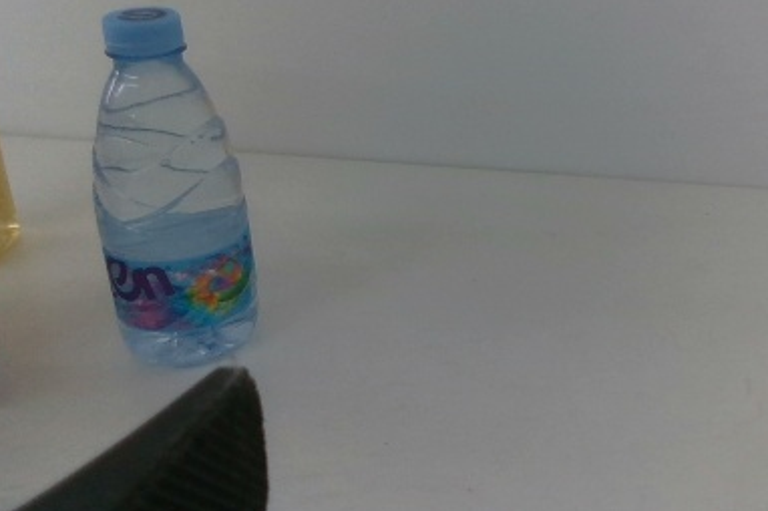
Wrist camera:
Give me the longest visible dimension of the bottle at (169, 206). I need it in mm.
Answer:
Roughly 167 millimeters
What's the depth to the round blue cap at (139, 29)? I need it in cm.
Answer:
Roughly 38.1 centimeters
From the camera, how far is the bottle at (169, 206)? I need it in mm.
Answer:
Roughly 402 millimeters
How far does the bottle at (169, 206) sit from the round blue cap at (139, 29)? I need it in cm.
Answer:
Roughly 7.7 centimeters
